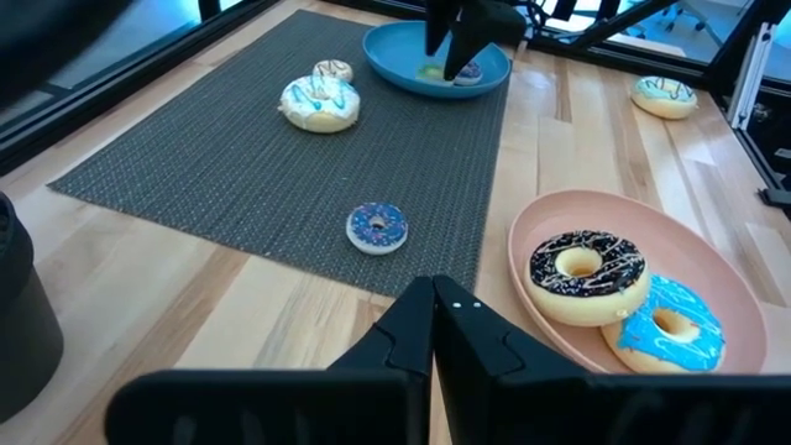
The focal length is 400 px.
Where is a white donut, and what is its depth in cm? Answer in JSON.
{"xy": [319, 99], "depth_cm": 42.0}
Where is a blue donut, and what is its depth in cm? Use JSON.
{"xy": [696, 354], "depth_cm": 25.6}
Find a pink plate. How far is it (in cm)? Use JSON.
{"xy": [682, 257], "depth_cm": 35.1}
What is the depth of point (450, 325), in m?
0.08
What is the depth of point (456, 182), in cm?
39.9
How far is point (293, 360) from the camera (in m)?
0.25
